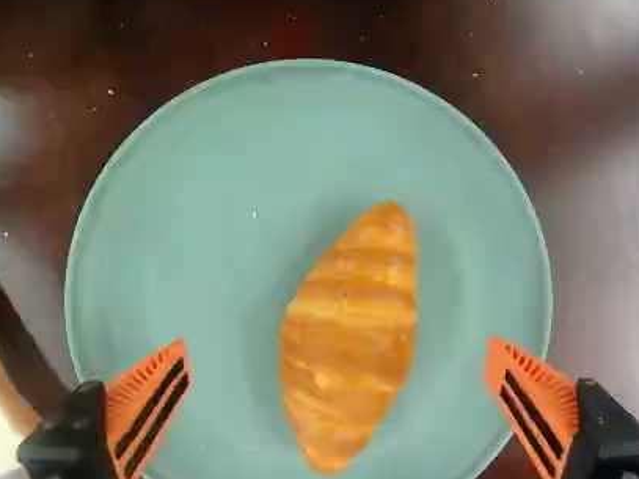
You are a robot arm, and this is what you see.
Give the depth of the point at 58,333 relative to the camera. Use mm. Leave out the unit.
218
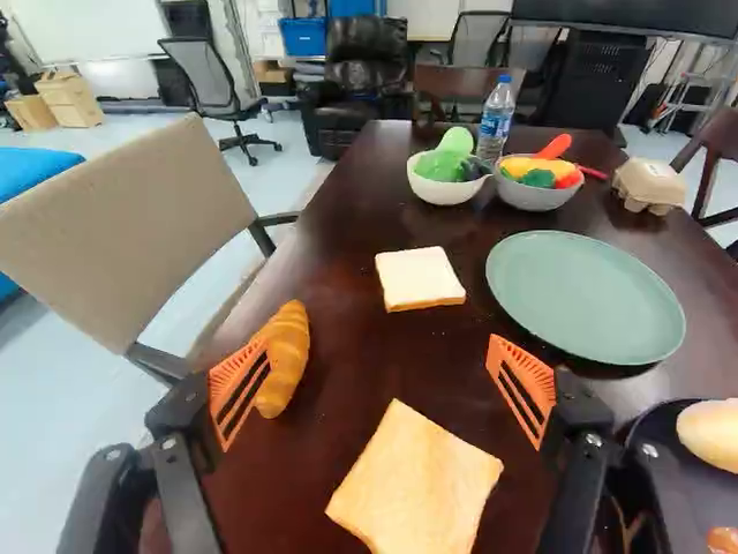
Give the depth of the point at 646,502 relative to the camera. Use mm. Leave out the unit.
86
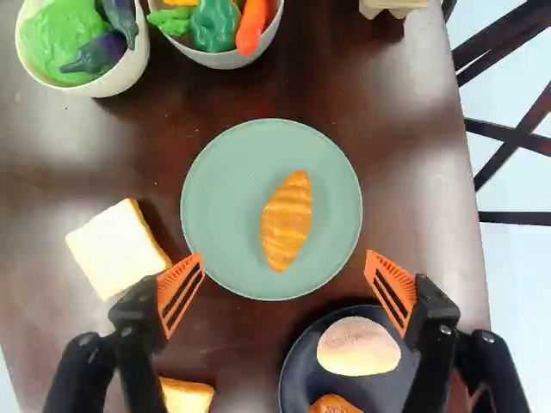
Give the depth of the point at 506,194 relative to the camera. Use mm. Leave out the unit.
1036
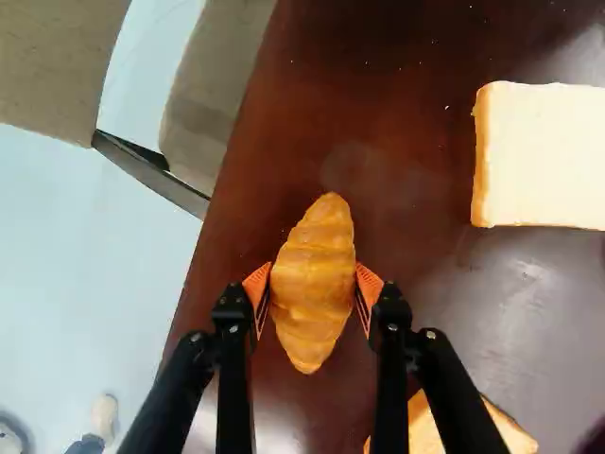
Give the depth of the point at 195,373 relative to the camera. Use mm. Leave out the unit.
109
